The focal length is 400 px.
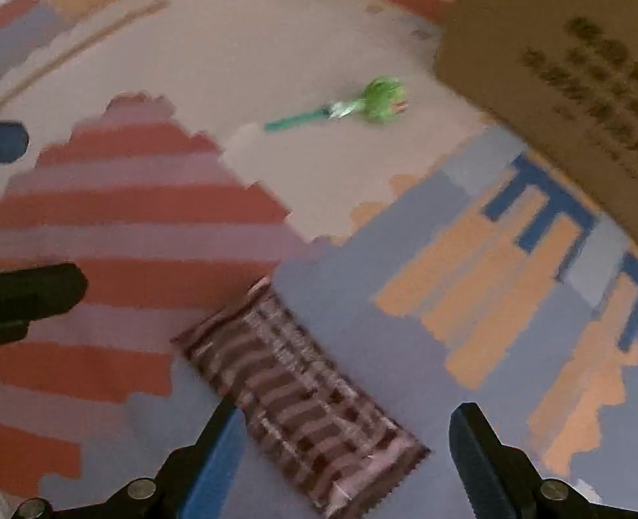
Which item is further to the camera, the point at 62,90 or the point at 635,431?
the point at 62,90

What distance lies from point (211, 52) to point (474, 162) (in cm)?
18.9

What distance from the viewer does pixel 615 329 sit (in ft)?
0.532

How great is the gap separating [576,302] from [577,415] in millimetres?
56

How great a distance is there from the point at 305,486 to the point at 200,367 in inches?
2.33

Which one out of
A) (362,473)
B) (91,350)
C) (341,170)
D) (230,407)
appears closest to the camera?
(230,407)

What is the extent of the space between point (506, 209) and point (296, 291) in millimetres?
116

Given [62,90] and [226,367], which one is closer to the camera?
[226,367]

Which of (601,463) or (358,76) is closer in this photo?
(601,463)

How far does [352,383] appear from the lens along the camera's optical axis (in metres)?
0.145

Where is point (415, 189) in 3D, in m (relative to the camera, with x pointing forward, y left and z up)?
(0.195, -0.048, 0.035)

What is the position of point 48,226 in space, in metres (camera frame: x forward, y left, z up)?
(0.179, 0.144, 0.021)

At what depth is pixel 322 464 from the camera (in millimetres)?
127

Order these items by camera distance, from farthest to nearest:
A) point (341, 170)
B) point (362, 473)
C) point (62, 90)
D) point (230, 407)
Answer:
point (62, 90) > point (341, 170) > point (362, 473) > point (230, 407)

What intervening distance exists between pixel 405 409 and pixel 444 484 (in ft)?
0.111

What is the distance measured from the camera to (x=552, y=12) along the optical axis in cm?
14.7

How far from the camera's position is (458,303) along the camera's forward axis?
6.54 inches

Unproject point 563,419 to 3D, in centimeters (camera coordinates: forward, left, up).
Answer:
(14.1, -10.5, -6.7)

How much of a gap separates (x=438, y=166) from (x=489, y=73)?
0.236ft

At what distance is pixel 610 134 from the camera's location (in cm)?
16.4

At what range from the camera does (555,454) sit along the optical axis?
134mm

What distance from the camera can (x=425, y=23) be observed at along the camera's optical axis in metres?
0.282

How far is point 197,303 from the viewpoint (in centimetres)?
16.2
